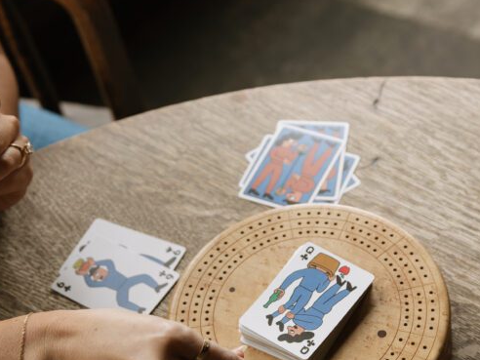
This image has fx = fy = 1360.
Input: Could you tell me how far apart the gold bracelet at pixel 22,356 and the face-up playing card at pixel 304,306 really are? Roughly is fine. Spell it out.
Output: Two hundred thirteen millimetres
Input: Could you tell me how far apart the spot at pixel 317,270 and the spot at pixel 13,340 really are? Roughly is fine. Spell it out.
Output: Two hundred thirty-five millimetres
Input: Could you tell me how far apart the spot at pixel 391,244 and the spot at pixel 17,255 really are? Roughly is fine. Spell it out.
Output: Three hundred twenty-one millimetres
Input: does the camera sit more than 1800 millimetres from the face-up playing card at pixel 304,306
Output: No
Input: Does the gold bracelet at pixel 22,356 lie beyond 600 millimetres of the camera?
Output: Yes
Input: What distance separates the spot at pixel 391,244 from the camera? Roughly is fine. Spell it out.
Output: One thousand sixty-one millimetres
